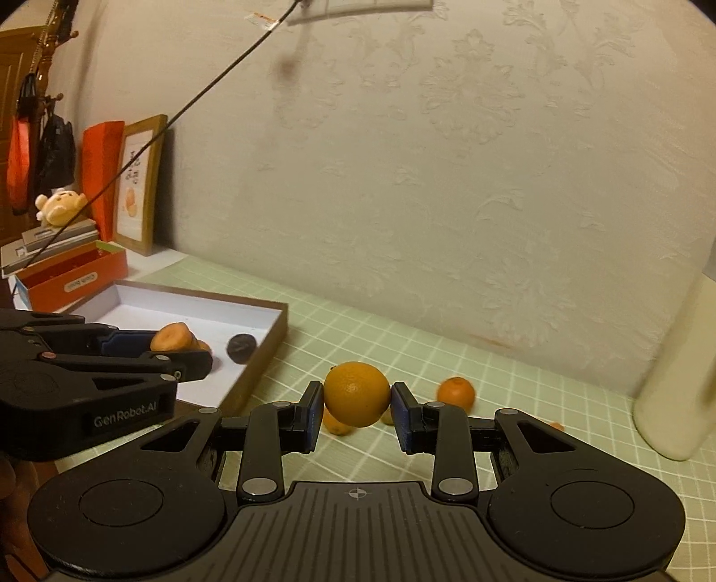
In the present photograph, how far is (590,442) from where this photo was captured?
0.971 feet

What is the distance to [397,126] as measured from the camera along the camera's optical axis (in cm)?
42.8

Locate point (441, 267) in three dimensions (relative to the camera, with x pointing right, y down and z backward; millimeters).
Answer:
(121, -60, -477)

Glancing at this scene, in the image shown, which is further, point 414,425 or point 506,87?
point 506,87

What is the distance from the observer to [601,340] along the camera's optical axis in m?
0.390

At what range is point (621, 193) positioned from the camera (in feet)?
1.027

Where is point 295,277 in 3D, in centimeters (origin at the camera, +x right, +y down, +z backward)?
(-11.8, -5.9, -61.2)

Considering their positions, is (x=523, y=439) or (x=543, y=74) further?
(x=543, y=74)

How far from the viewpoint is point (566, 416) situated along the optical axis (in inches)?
13.30

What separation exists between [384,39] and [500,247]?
0.355 m

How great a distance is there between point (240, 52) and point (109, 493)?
71.8cm

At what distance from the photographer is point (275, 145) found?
529 mm

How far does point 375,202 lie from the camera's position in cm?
48.8

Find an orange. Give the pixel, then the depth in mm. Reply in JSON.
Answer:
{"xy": [356, 394], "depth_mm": 134}

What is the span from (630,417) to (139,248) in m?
1.039

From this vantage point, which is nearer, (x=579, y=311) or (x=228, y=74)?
(x=579, y=311)

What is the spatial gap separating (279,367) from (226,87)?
22.05 inches

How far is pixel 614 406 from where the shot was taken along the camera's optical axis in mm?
350
